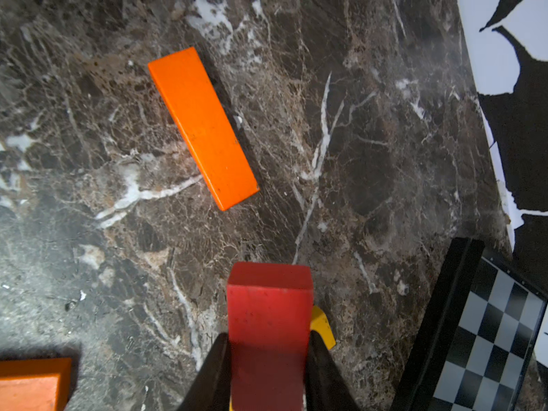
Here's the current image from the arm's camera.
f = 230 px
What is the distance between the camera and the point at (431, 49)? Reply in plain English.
Estimated at 22.9 centimetres.
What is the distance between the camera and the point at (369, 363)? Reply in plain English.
Estimated at 21.9 centimetres.
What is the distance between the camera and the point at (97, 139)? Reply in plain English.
Estimated at 13.1 centimetres.
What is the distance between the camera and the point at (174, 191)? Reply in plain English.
Estimated at 14.8 centimetres.
